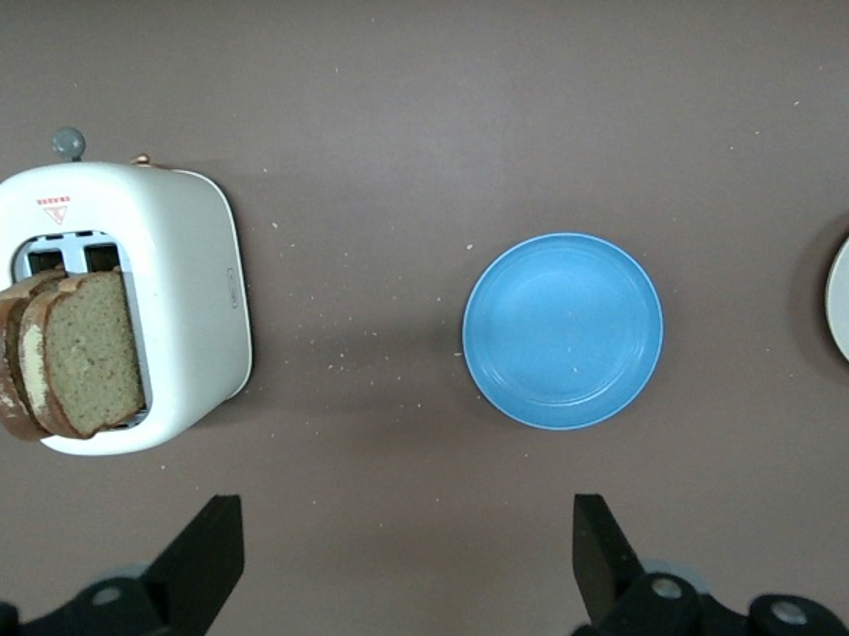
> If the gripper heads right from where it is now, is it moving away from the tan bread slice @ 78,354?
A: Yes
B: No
A
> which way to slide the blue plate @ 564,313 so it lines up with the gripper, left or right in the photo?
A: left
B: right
A
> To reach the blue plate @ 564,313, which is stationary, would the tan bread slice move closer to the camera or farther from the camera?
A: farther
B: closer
A
